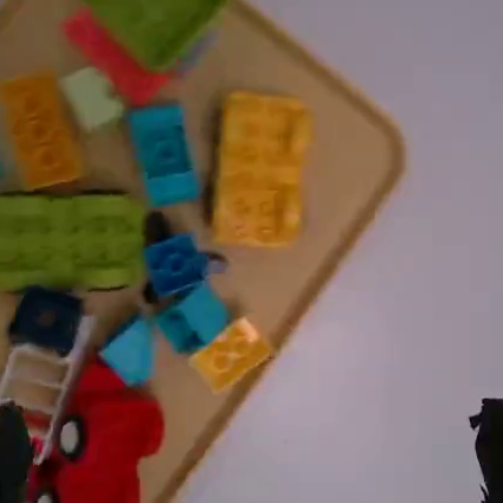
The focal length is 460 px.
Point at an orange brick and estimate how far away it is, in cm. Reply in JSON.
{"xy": [43, 131], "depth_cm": 27.6}
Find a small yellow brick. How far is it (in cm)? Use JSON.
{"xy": [232, 352], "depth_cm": 30.2}
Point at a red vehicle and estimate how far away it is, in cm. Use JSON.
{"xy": [107, 449], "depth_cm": 27.3}
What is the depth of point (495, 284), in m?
0.351
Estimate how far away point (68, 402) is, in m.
0.292
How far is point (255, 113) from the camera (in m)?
0.288
